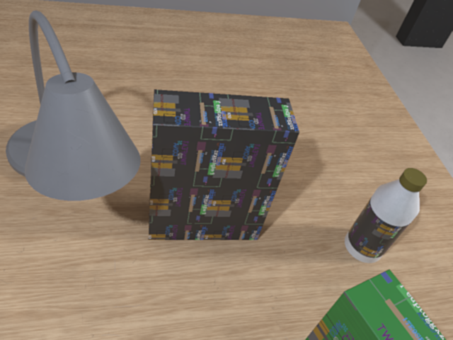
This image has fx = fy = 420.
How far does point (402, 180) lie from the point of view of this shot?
52.4 cm
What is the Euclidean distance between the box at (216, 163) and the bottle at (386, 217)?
24.0 cm
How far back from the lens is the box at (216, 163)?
48.1 cm
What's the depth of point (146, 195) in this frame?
63.8 cm
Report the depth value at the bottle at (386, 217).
54.6 cm
